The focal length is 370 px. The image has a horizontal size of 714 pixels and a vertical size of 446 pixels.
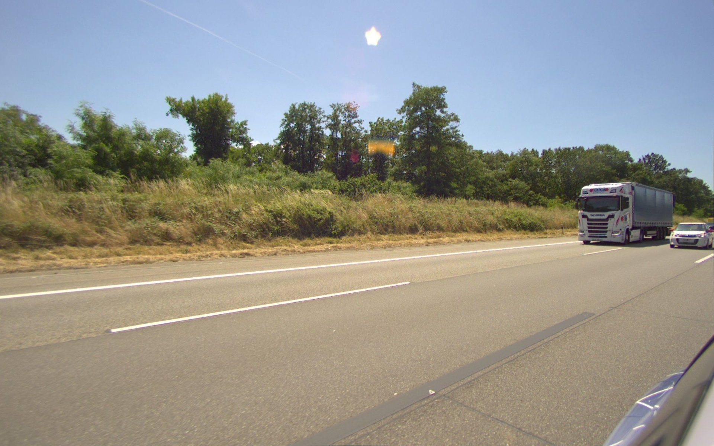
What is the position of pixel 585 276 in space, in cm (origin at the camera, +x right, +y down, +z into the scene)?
(603, 144, 953)

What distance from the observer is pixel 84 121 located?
22375mm

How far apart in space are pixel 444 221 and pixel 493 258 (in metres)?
12.0

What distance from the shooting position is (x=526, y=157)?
71.9m

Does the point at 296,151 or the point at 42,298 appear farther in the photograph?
the point at 296,151

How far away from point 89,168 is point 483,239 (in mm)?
24783

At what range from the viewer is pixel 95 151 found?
19.8 m

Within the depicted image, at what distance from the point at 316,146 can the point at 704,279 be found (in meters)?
70.7

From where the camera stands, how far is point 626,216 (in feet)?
74.8

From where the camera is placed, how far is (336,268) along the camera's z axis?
11.1 metres

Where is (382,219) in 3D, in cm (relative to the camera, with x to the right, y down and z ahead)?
(182, 7, 2214)

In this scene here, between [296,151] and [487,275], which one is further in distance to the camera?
[296,151]

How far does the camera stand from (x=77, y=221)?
1299cm

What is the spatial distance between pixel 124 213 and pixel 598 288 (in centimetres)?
1561

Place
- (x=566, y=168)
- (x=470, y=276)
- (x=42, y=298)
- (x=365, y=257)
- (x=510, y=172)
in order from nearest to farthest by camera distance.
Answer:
(x=42, y=298) → (x=470, y=276) → (x=365, y=257) → (x=566, y=168) → (x=510, y=172)

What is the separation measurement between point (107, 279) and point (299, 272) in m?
4.63

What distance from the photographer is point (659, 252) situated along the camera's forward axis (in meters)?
16.3

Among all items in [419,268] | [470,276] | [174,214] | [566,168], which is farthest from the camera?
[566,168]

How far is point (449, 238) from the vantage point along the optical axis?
23340 millimetres

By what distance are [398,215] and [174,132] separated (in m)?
16.2

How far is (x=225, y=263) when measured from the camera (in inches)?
482

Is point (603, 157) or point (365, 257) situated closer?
point (365, 257)

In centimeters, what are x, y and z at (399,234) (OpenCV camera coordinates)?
(282, 92, 2190)
